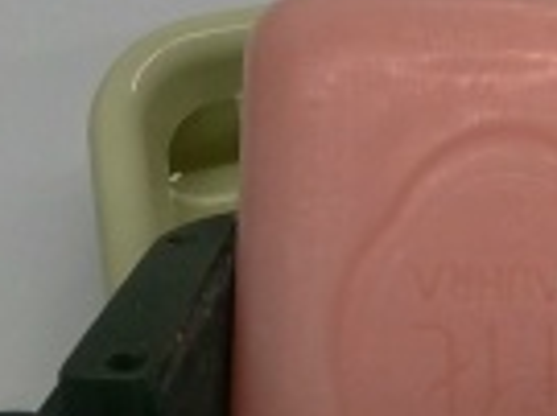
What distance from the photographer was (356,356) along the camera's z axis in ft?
0.256

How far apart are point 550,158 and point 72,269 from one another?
0.111 m

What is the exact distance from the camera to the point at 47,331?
0.165 meters

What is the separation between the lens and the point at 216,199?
15.6 cm

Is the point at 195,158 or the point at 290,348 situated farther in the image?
the point at 195,158

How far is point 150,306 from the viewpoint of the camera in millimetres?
80

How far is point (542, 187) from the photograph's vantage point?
0.079 meters

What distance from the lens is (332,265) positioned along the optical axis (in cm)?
8.0

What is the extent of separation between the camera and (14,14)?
0.636 ft

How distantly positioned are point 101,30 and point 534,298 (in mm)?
135

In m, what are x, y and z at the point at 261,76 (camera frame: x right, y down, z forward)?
(-0.001, -0.012, 0.086)

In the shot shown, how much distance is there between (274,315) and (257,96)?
0.82 inches

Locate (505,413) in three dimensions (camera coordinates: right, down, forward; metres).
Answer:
(0.020, 0.018, 0.076)

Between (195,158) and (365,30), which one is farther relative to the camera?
(195,158)

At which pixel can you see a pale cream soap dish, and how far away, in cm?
[146, 113], 14.8 cm

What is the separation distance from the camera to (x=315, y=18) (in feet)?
0.280

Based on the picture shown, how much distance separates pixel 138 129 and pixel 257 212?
0.218 ft
